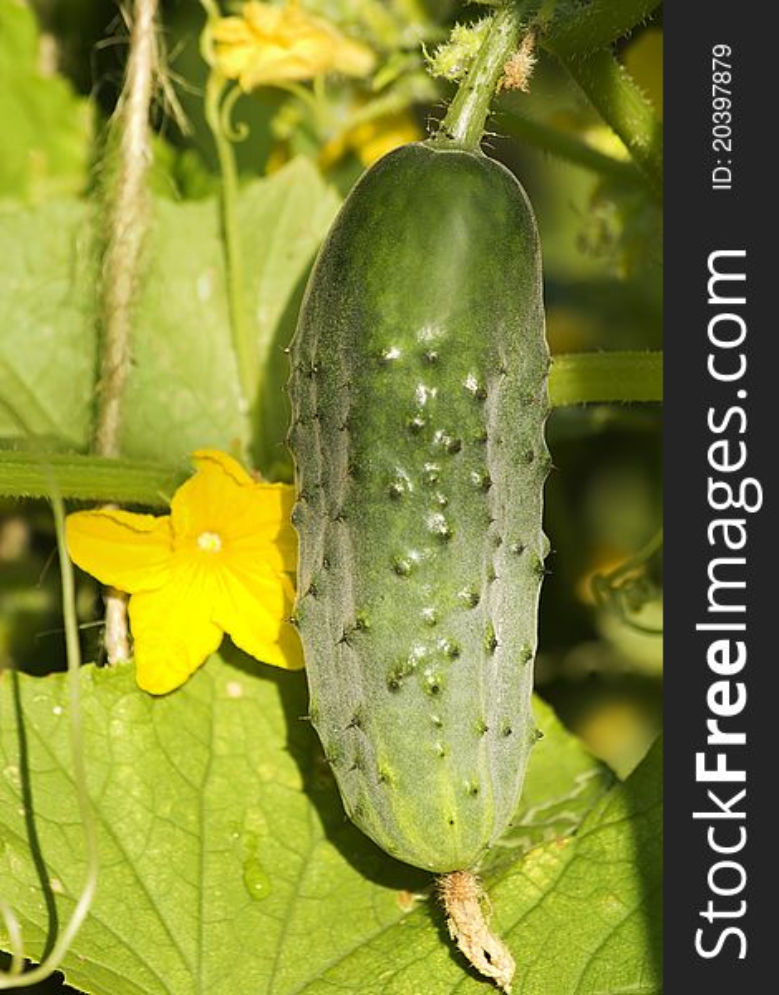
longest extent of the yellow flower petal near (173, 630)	0.9 inches
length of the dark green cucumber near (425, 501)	4.3 inches
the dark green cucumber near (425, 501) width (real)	1.4 inches
